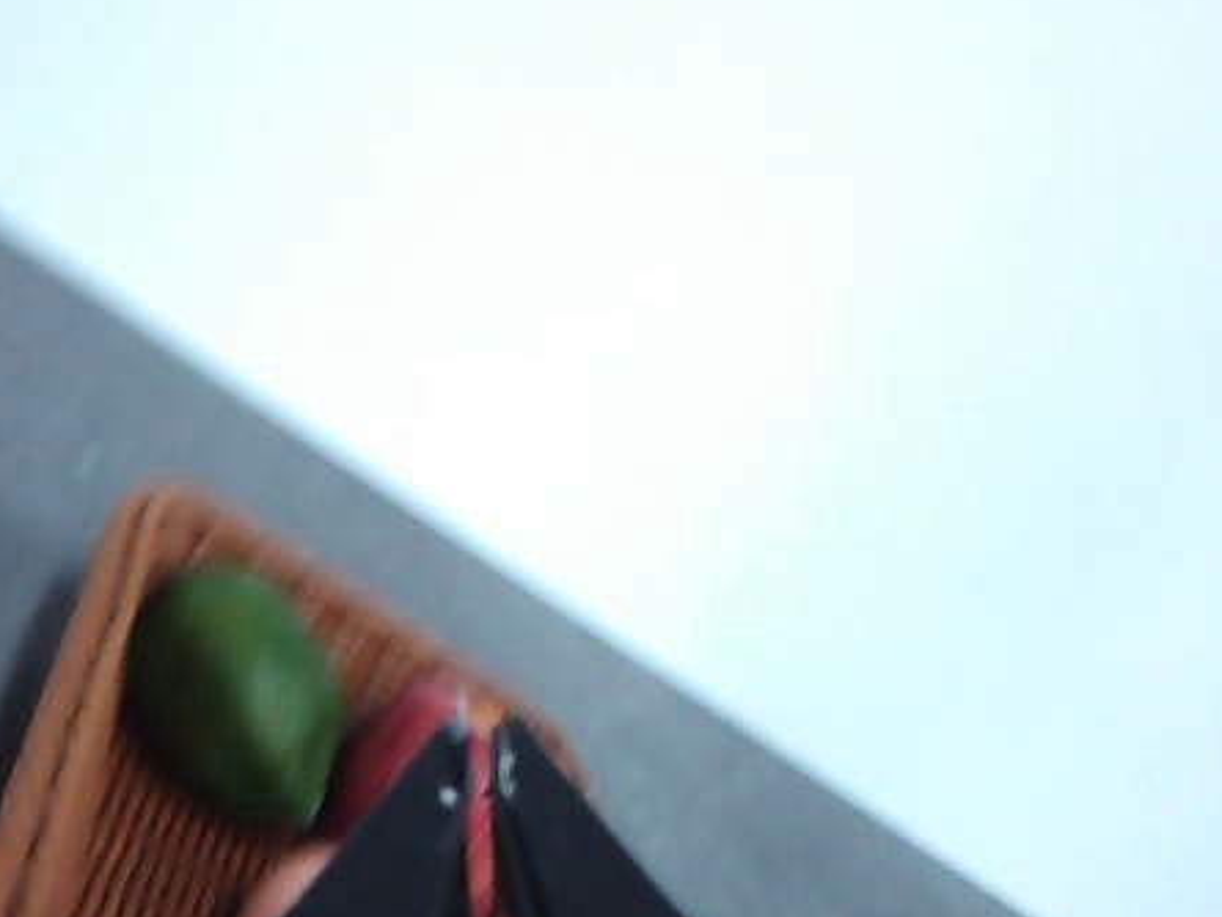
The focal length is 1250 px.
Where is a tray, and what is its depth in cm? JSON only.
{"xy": [105, 882], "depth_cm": 33.1}
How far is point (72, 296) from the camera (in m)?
0.692
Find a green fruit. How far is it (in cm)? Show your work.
Position in the image: (227, 670)
Edge pixels: (166, 585), (312, 818)
Apparent size = sqrt((312 - 166)^2 + (818 - 585)^2) = 275 px
Real size ≈ 8.3 cm
Distance from the camera = focal length * real size / apparent size = 1250 * 8.3 / 275 = 37.7 cm
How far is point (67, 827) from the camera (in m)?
0.259
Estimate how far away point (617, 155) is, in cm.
72.1
